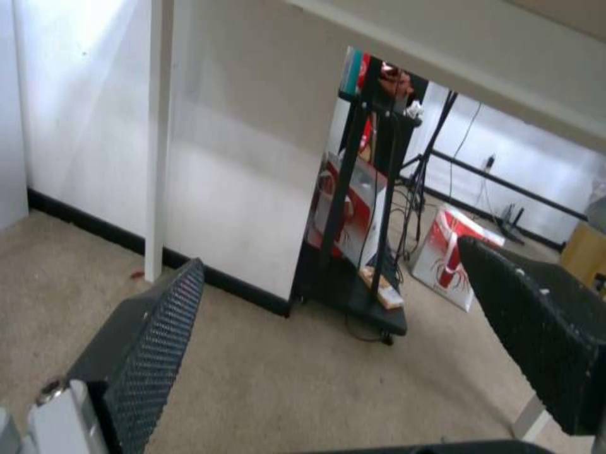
the black shelf cart seen at (360, 207) depth from viewpoint (meters): 1.071
lens-to-spot at (123, 288) distance (meters): 0.900
camera depth of the spot at (331, 219) (meters): 1.032
far object the spot at (334, 250) vs the white table leg seen at (159, 139): spot at (334, 250)
the spot at (564, 399) z-depth (meters): 0.071
the white table leg seen at (159, 139) distance from the black shelf cart seen at (360, 207) (meters): 0.646
range the spot at (53, 60) to the spot at (433, 280) (meters): 1.580
